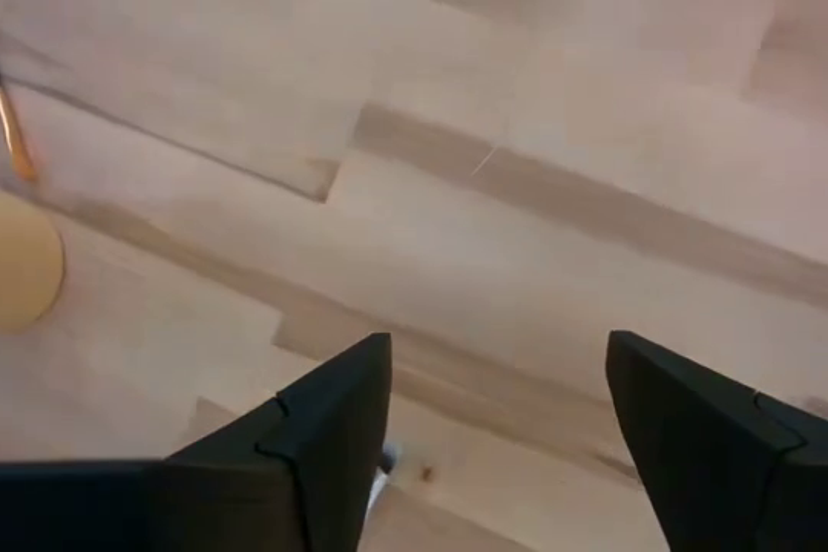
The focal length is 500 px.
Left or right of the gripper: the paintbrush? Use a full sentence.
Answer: The paintbrush lies to the gripper's left.
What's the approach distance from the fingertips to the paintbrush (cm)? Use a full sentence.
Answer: The remaining forward travel before the fingers are even with the paintbrush is 11.6 centimetres.
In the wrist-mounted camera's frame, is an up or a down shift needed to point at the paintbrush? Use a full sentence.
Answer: In the camera picture, the jaws need to travel toward the paintbrush by going up.
